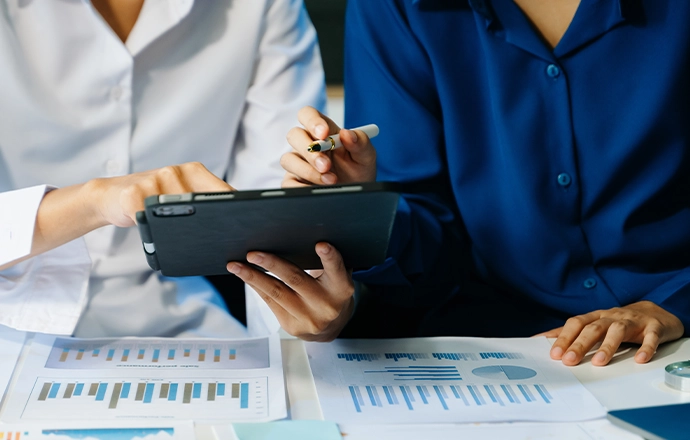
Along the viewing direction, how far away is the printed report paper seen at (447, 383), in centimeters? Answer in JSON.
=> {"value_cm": 108.5}
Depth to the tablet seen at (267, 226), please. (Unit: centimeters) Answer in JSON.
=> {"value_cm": 99.7}
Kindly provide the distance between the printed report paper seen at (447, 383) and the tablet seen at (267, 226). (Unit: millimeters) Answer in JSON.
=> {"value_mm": 244}
